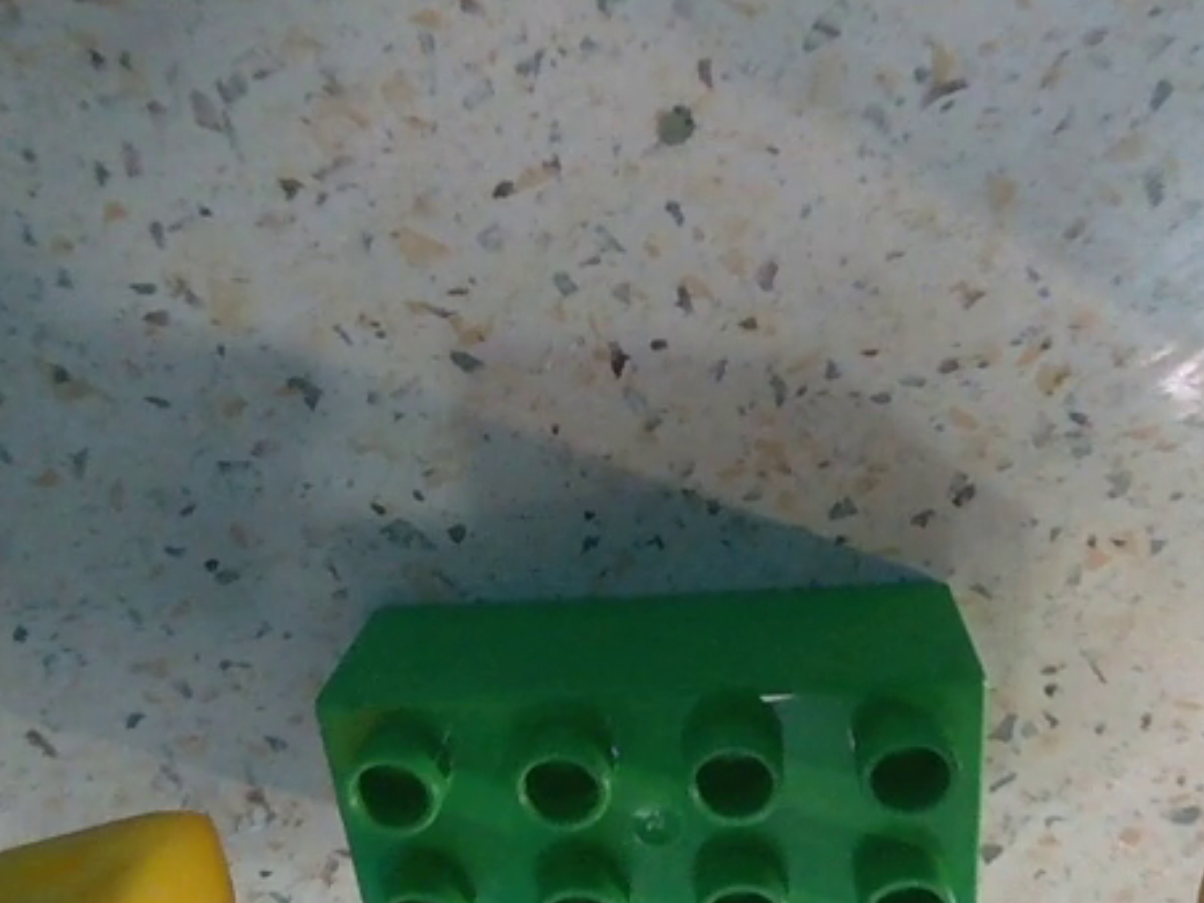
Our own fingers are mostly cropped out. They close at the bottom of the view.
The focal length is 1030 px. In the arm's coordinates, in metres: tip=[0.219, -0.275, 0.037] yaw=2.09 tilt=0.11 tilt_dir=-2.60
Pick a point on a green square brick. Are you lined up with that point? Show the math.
Green square brick: at (739, 774)
Spot straight below the gripper: (710, 836)
Gap right in the image ~ 0.003 m
Gap up in the image ~ 0.007 m
Image right, in the arm's axes = (cos(yaw), sin(yaw)) = (cos(2.09), sin(2.09)) = (-0.496, 0.868)
Image up, in the arm's axes = (-sin(yaw), cos(yaw)) = (-0.868, -0.496)
Move = gap right * image right + gap up * image up = 0.003 * (-0.496, 0.868) + 0.007 * (-0.868, -0.496) = (-0.008, -0.001) m
New position = tip + move = (0.219, -0.275) + (-0.008, -0.001) = (0.211, -0.276) m
Distance to move = sqrt((-0.008)**2 + (-0.001)**2) = 0.008 m
Lined up (within 0.02 m)? 0.008 < 0.02, so yes
